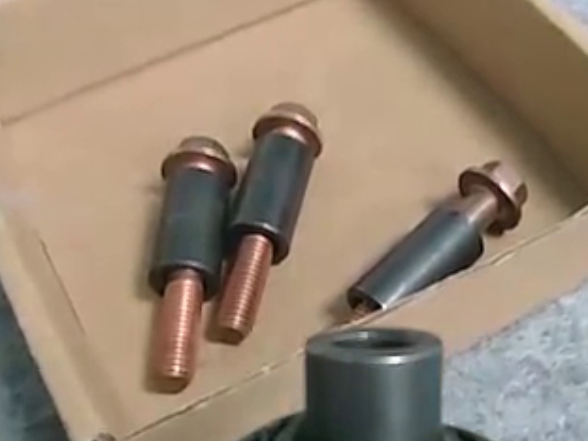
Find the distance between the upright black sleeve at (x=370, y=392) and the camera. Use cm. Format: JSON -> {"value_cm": 10.8}
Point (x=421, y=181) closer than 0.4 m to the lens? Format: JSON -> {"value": true}
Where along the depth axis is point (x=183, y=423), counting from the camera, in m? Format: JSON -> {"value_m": 0.167}
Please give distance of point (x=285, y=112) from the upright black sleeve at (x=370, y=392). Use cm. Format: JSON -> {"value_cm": 14.8}
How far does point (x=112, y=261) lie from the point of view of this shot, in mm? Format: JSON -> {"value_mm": 240}
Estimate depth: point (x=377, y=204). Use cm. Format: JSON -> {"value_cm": 23.9}
